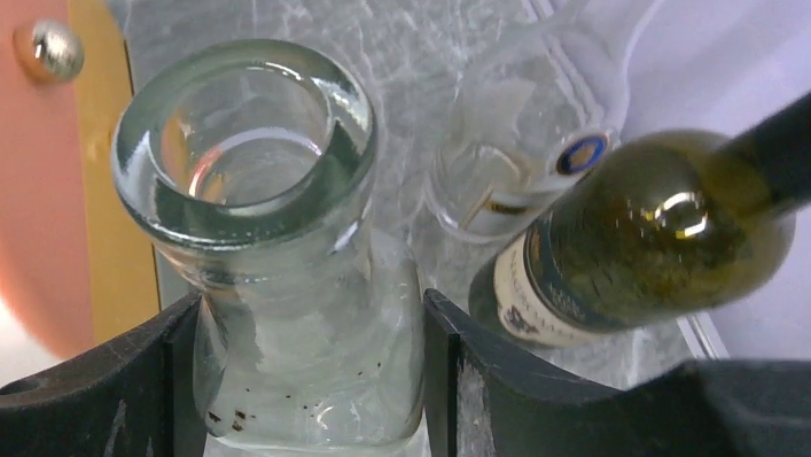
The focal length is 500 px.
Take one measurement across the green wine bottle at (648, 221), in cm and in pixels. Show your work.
Actual size ≈ 7.1 cm
Edges: (628, 144), (675, 317)
Size in pixels = √((675 - 628)² + (317 - 144)²) = 179 px
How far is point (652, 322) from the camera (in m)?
0.21
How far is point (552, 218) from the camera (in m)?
0.24
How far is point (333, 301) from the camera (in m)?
0.11
